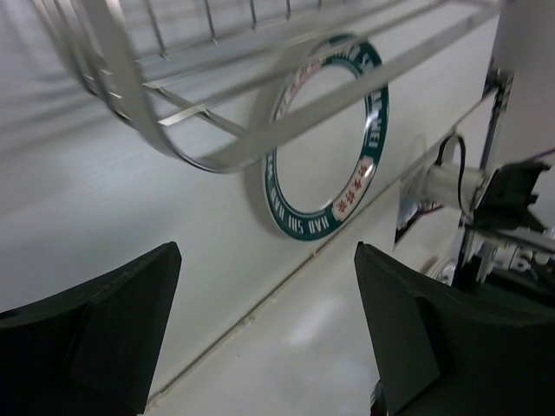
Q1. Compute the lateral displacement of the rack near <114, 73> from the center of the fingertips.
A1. left 1.1 inches

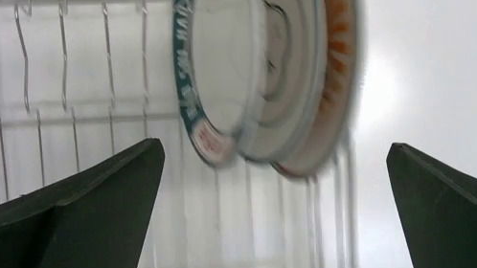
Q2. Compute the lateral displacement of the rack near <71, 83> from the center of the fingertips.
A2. left 7.7 inches

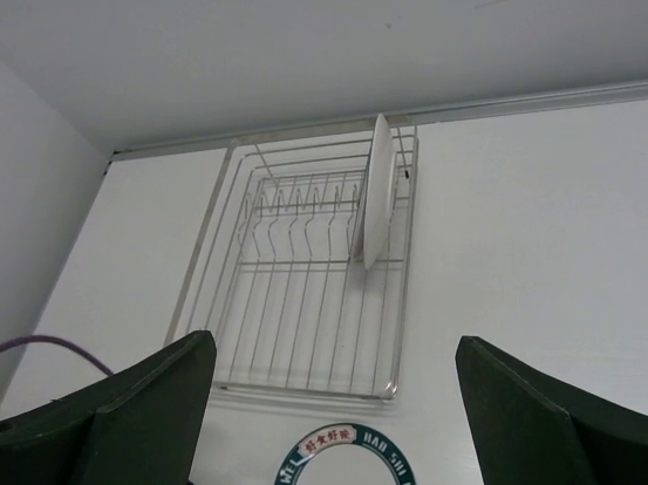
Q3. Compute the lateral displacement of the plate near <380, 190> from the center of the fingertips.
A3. right 2.2 inches

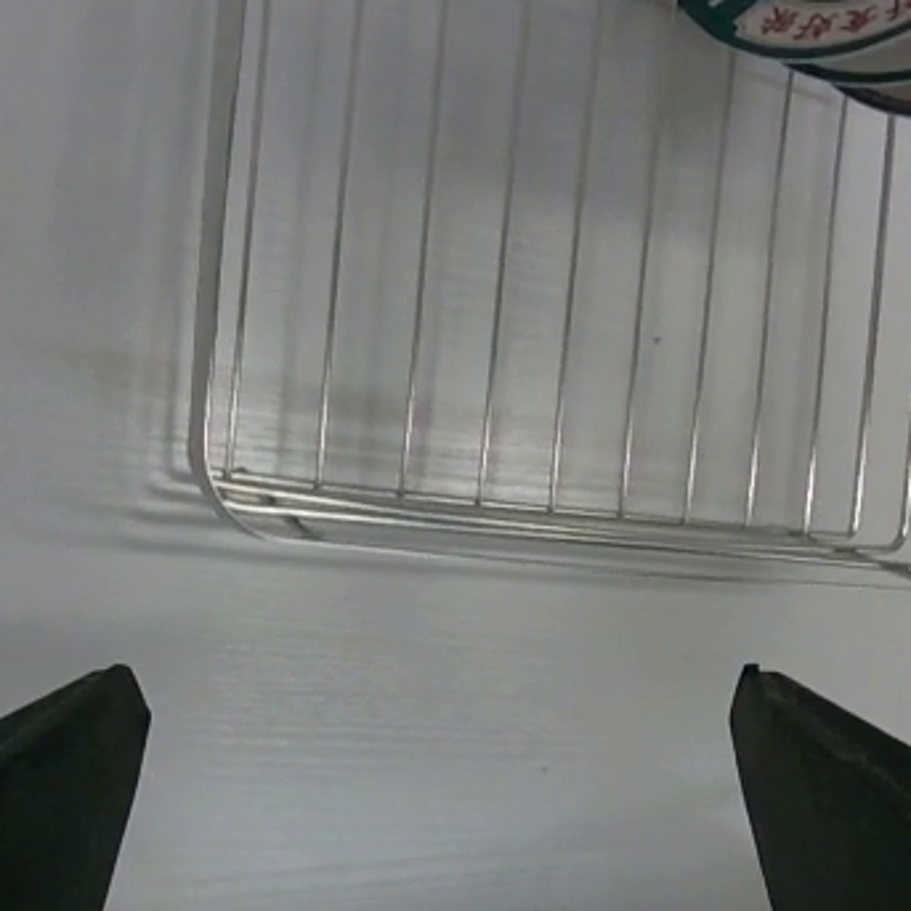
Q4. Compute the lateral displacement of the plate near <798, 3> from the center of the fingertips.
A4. right 4.8 inches

